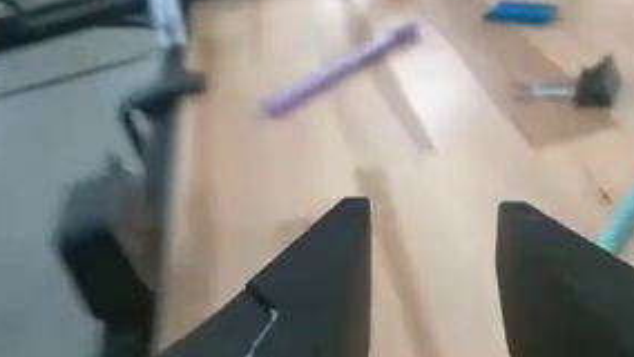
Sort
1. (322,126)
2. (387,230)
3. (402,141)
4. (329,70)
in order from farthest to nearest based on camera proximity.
(329,70) > (322,126) > (402,141) > (387,230)

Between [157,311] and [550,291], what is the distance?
0.260 m

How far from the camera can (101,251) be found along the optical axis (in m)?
0.294

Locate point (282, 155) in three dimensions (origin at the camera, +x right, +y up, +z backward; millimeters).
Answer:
(-19, 14, -410)

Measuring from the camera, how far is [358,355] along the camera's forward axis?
86 millimetres

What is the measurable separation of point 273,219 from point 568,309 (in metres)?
0.287

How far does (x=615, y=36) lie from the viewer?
0.428 m

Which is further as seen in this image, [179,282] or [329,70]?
[329,70]

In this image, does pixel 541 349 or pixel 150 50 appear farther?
pixel 150 50

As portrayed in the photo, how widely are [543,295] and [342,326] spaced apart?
0.027m

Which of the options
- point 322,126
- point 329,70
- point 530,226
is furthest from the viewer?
point 329,70

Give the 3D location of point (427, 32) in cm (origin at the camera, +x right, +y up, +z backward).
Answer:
(7.8, 10.4, -50.1)

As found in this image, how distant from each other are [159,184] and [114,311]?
12.0 centimetres

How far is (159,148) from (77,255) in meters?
0.169

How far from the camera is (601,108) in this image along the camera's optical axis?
366 mm

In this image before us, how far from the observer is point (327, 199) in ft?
1.185

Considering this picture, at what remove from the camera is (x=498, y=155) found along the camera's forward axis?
0.356m

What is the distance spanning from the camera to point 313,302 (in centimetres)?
7.3

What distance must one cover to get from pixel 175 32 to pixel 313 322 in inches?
22.32

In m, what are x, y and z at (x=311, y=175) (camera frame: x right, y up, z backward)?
(-0.002, 0.002, -0.385)

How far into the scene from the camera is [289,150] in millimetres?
413

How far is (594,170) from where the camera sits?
12.83 inches
